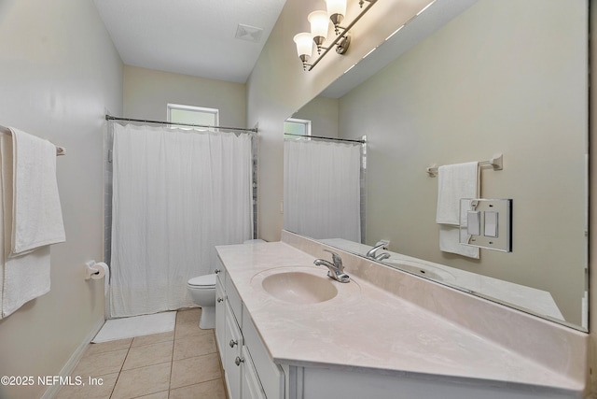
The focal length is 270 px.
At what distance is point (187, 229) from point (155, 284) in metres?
0.62

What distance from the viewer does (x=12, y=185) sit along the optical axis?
1.14 meters

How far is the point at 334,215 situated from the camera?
61.8 inches

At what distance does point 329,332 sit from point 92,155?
2.47m

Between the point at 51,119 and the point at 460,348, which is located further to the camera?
the point at 51,119

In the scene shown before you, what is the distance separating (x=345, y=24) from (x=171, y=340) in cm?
258

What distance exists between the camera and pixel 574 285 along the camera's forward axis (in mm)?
583

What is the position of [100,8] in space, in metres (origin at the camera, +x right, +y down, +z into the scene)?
(-1.67, -1.60, 2.27)

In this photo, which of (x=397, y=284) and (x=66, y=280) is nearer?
(x=397, y=284)

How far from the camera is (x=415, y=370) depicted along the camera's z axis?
58 centimetres

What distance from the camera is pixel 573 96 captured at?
23.1 inches

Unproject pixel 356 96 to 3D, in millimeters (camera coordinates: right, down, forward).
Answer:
(296, -521, 1367)

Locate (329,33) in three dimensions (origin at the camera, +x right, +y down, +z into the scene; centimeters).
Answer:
(19, -99, 161)

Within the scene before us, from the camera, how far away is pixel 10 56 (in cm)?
120

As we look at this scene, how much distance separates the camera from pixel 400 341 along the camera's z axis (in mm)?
694

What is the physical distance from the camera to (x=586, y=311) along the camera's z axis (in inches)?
21.7

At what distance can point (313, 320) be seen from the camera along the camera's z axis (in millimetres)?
811

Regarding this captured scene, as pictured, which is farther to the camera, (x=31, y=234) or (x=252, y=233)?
(x=252, y=233)

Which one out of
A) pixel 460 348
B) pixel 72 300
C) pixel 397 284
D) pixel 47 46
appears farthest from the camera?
pixel 72 300

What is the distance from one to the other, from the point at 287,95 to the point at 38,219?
175 cm

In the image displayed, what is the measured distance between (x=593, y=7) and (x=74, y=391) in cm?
271

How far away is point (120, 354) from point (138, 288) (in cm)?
76

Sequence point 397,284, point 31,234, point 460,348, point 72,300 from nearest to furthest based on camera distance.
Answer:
1. point 460,348
2. point 397,284
3. point 31,234
4. point 72,300
